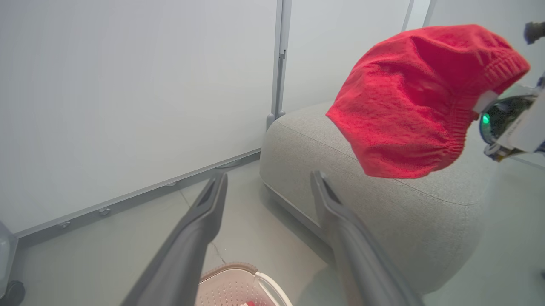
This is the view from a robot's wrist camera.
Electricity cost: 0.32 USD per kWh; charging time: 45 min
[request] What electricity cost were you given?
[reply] 0.32 USD per kWh
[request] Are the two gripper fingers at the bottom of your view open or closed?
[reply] The two gripper fingers are open, with a gap between them.
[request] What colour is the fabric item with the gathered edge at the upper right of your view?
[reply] Red
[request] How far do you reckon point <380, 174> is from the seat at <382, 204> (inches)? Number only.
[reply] 10.5
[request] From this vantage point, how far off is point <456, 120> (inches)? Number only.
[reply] 6.4
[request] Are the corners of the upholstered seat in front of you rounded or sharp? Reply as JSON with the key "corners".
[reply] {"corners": "rounded"}
